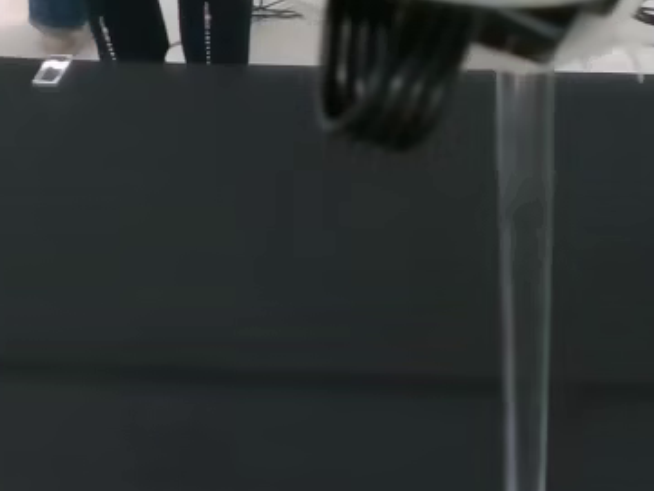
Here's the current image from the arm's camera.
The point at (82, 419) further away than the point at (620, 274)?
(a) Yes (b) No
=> (b) No
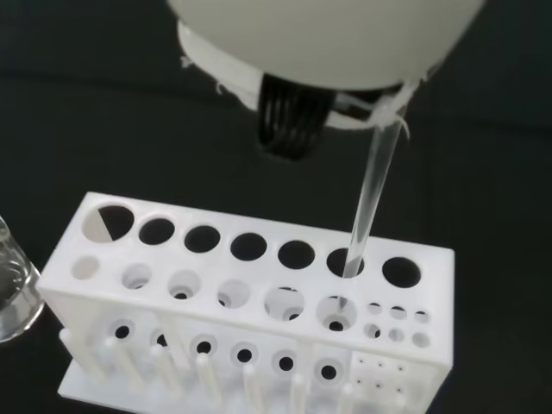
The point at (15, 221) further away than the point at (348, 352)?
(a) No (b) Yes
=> (b) Yes
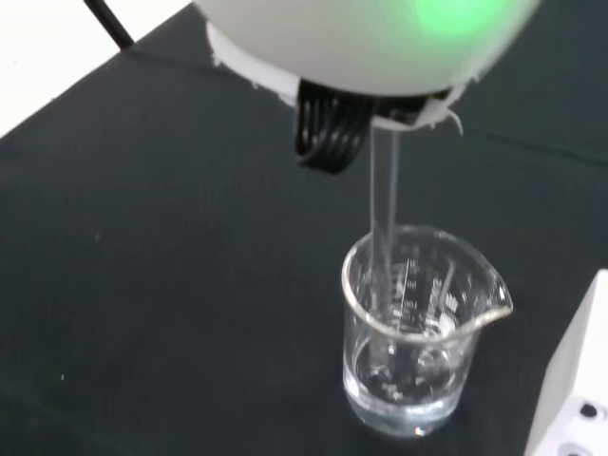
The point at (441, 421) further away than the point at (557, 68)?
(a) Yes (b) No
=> (b) No
